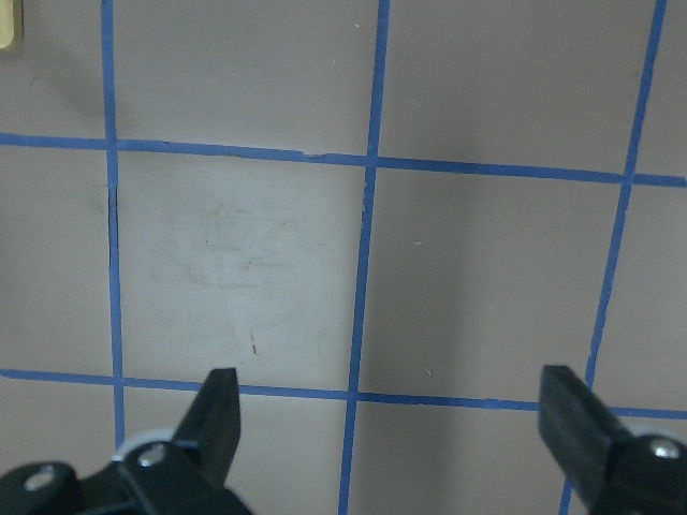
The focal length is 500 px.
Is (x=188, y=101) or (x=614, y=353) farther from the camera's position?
(x=614, y=353)

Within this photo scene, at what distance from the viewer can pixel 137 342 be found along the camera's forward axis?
1.651ft

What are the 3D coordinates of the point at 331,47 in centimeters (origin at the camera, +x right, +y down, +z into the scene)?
(-1.9, -18.4, 44.3)

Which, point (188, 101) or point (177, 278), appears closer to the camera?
point (188, 101)

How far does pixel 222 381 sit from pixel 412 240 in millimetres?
363

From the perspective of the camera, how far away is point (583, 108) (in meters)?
0.455

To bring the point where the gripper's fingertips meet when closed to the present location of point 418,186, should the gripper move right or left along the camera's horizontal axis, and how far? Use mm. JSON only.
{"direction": "right", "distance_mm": 50}

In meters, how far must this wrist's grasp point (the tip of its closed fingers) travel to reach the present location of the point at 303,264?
0.333

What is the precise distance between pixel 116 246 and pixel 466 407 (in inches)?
15.12

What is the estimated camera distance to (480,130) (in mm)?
459

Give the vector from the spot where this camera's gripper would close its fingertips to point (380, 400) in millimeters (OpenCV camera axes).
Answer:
(18, 111, 358)

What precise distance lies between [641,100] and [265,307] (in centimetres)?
39.9

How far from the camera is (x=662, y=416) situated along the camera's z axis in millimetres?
522

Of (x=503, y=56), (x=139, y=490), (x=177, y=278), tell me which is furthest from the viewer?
(x=177, y=278)

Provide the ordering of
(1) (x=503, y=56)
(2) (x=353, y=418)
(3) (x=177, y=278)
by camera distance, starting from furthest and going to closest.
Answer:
(2) (x=353, y=418) → (3) (x=177, y=278) → (1) (x=503, y=56)

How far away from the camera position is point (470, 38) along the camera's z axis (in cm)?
44.2

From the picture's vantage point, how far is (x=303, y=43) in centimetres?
44.3

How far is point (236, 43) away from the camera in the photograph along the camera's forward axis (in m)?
0.443

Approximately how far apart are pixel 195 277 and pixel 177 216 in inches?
2.42

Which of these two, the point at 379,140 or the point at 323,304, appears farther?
the point at 323,304

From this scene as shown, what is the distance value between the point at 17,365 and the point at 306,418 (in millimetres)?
299

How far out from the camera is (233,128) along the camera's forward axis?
18.04 inches

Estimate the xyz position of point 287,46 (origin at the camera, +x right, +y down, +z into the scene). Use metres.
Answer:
(-0.057, -0.185, 0.443)

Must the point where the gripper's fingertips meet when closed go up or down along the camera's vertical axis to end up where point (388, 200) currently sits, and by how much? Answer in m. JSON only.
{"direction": "up", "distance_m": 0.091}

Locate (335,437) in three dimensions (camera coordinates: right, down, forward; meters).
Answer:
(-0.017, 0.190, 0.526)

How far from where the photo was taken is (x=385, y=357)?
507 mm

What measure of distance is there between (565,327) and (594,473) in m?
0.422
